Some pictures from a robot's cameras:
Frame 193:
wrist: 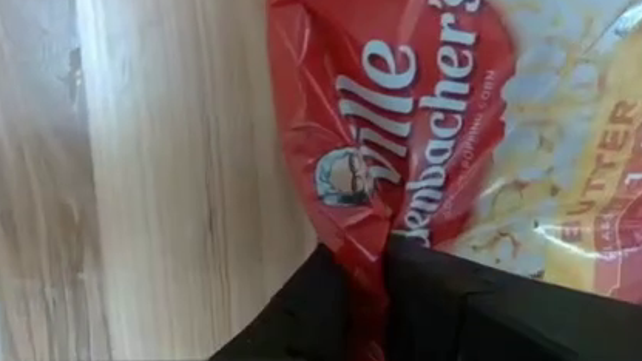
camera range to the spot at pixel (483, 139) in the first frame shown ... 102 mm
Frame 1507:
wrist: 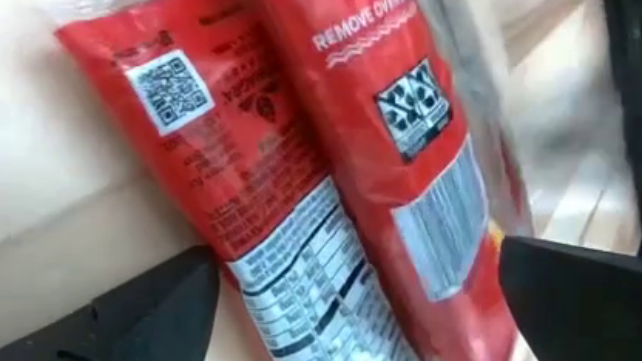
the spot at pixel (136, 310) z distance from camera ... 76 mm
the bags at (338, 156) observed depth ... 101 mm
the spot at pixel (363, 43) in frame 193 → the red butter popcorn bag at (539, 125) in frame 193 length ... 42 mm
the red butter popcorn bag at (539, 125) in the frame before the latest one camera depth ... 105 mm
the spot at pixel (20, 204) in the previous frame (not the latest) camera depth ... 111 mm
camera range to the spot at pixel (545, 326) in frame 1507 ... 89 mm
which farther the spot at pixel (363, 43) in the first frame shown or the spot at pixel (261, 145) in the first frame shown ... the spot at pixel (261, 145) in the first frame shown
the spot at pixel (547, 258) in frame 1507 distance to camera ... 87 mm
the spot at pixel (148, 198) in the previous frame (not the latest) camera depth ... 116 mm
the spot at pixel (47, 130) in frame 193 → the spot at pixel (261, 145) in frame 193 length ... 48 mm
